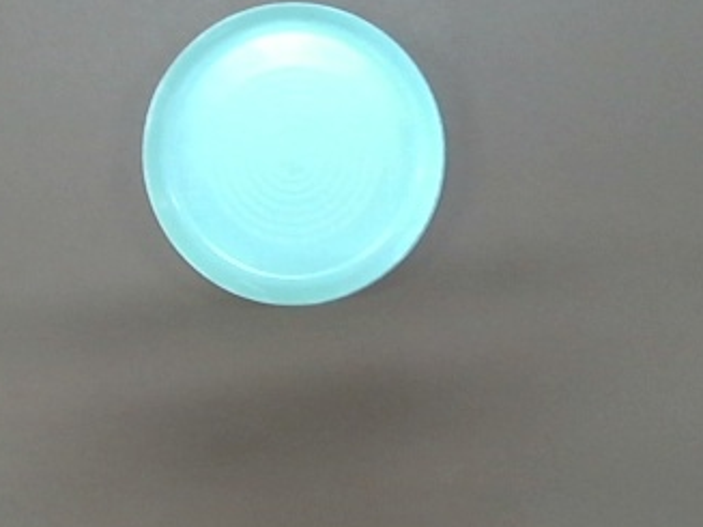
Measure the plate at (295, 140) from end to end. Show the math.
True span ≈ 18.7 cm
Endpoints: (293, 3), (293, 304)
Span in pixels = 304 - 3 = 301 px
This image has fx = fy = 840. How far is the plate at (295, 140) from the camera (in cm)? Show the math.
Distance from the camera = focal length × true span / span in pixels = 840 × 18.7 / 301 = 52.2 cm
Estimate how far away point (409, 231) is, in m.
0.53
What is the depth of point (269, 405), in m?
0.56
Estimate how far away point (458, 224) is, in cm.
53.0
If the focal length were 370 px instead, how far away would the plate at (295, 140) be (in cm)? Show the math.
Distance from the camera = focal length × true span / span in pixels = 370 × 18.7 / 301 = 23.0 cm
